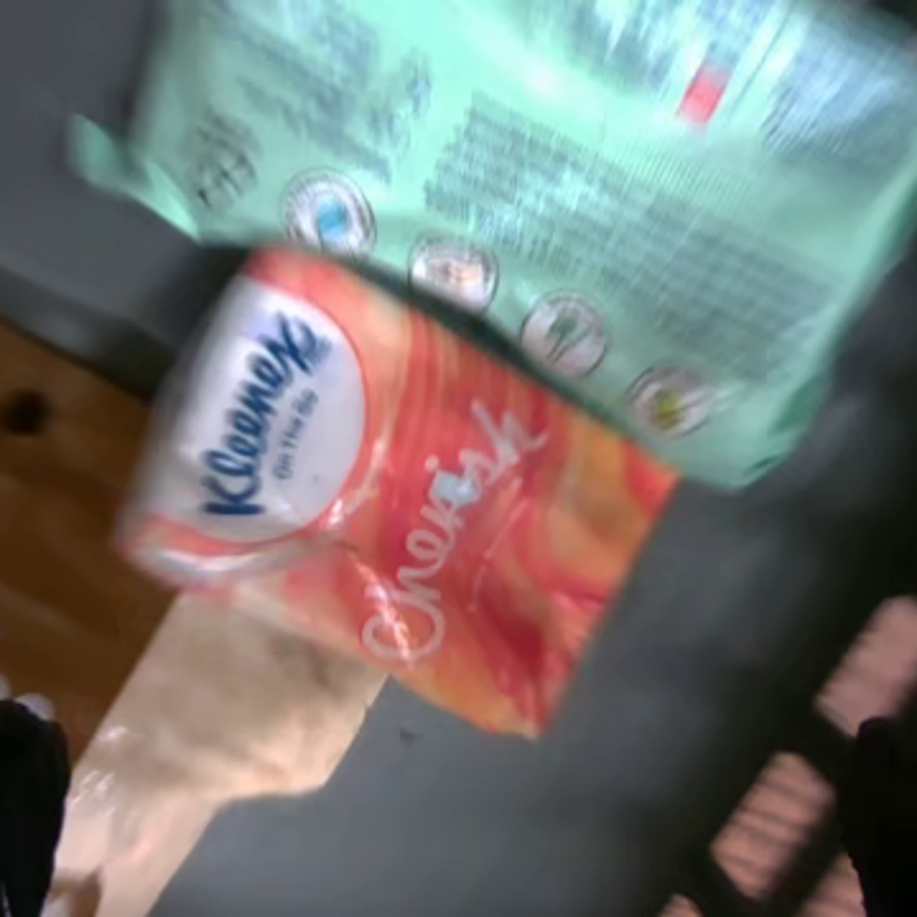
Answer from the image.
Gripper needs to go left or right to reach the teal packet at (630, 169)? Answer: Right!
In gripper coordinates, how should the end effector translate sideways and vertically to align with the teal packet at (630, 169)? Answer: Move 2.6 centimeters to the right and 5.8 centimeters up.
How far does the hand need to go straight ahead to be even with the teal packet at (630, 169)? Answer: It's 4.9 centimeters.
